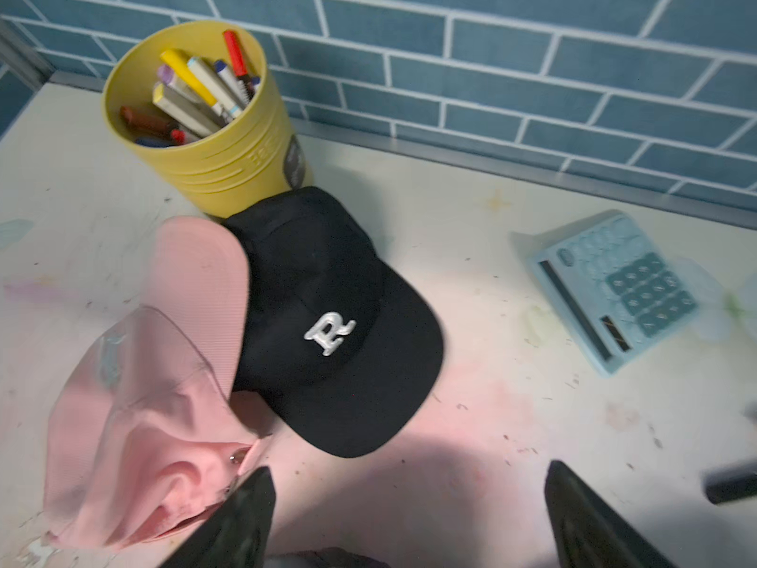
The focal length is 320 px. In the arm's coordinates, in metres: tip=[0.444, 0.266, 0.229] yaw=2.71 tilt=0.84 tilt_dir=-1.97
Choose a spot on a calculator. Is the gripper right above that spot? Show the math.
Calculator: at (615, 289)
Going straight down, the gripper lands at: (411, 444)
Offset right in the picture ≈ 0.201 m
Offset up in the picture ≈ 0.132 m
Picture right, in the arm's axes = (cos(yaw), sin(yaw)) = (cos(2.71), sin(2.71)) = (-0.908, 0.418)
Picture up, in the arm's axes = (-sin(yaw), cos(yaw)) = (-0.418, -0.908)
Move = offset right × picture right + offset up × picture up = 0.201 × (-0.908, 0.418) + 0.132 × (-0.418, -0.908) = (-0.238, -0.036) m
Target = tip + move = (0.444, 0.266) + (-0.238, -0.036) = (0.206, 0.230) m
Distance to move = √((-0.238)² + (-0.036)²) = 0.241 m
Lined up (within 0.02 m)? 0.241 ≥ 0.02, so no
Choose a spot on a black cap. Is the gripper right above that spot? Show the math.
Black cap: at (326, 315)
Going straight down, the gripper lands at: (411, 444)
Offset right in the picture ≈ -0.064 m
Offset up in the picture ≈ 0.089 m
Picture right, in the arm's axes = (cos(yaw), sin(yaw)) = (cos(2.71), sin(2.71)) = (-0.908, 0.418)
Picture up, in the arm's axes = (-sin(yaw), cos(yaw)) = (-0.418, -0.908)
Move = offset right × picture right + offset up × picture up = -0.064 × (-0.908, 0.418) + 0.089 × (-0.418, -0.908) = (0.021, -0.108) m
Target = tip + move = (0.444, 0.266) + (0.021, -0.108) = (0.465, 0.158) m
Distance to move = √(0.021² + (-0.108)²) = 0.110 m
Lined up (within 0.02 m)? 0.110 ≥ 0.02, so no
